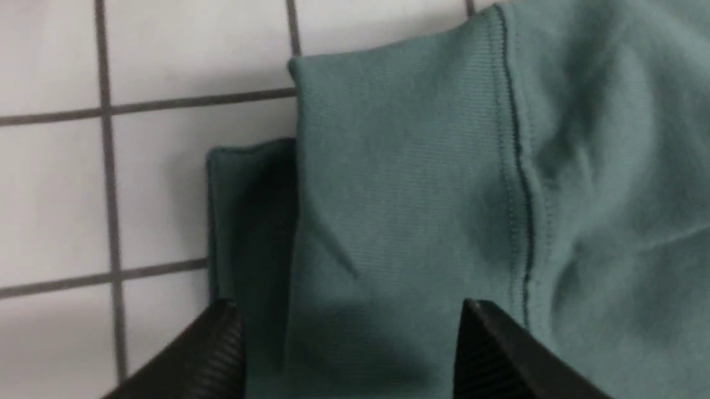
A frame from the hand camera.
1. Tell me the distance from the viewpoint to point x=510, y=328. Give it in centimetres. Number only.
10.2
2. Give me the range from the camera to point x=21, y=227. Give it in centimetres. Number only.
13.4
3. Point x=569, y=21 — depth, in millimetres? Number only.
158
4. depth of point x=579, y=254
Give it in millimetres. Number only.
143
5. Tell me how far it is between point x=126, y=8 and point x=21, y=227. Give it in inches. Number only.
2.4
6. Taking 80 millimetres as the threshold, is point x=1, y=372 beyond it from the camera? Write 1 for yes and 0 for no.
1
